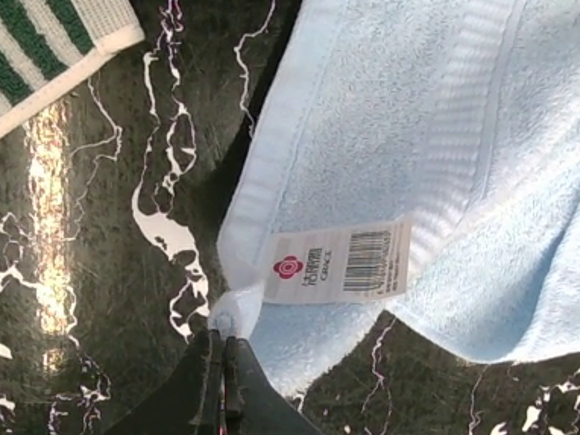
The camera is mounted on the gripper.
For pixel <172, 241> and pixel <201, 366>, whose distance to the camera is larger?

Pixel <172, 241>

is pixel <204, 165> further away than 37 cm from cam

No

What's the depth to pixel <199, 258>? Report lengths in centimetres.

About 24.2 cm

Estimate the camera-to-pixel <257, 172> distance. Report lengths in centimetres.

About 22.6 cm

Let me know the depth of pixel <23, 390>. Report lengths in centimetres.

About 24.2 cm

